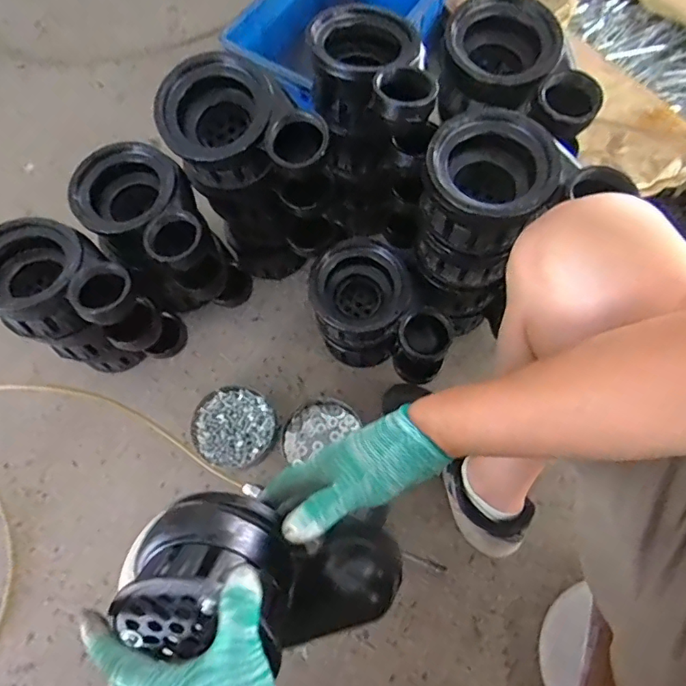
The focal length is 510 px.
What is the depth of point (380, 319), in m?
0.709
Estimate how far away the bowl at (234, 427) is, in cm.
82.9
